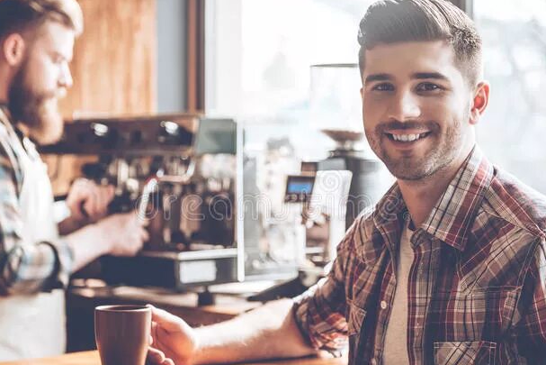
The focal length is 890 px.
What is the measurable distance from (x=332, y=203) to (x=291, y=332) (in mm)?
731

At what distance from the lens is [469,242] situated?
61.3 inches

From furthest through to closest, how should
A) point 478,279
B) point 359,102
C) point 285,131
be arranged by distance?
point 285,131 → point 359,102 → point 478,279

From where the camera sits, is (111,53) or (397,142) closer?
(397,142)

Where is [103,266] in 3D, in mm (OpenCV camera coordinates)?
(-620, 307, 3250)

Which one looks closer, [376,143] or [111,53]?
[376,143]

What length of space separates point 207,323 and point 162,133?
759mm

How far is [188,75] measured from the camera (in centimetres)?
448

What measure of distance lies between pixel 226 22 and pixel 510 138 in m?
1.90

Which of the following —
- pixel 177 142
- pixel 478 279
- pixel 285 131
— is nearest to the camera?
pixel 478 279

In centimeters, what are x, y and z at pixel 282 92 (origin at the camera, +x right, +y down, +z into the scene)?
(4, -39, 389)

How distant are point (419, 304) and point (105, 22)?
2994 mm

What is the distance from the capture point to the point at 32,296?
8.91 feet

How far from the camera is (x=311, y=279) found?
2.53 meters

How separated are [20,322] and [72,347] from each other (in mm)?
817

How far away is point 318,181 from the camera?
2535mm

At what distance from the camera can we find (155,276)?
3022 millimetres

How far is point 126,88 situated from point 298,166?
1471 millimetres

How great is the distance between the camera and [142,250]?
3.11 meters

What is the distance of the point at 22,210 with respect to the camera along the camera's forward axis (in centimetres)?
275

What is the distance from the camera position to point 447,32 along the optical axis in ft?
5.46

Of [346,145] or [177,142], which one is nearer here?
[346,145]

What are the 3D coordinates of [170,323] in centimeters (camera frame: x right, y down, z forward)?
(-20, 27, 170)
